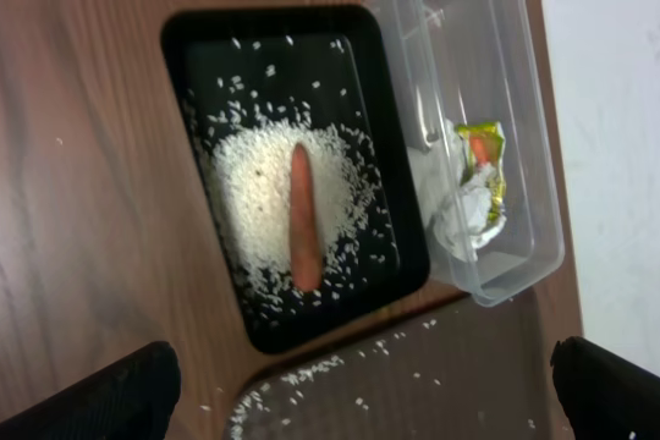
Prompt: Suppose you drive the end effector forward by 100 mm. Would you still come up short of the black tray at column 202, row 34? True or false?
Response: true

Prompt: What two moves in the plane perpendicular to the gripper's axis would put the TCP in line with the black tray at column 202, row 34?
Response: 12.8 cm left; 6.7 cm up

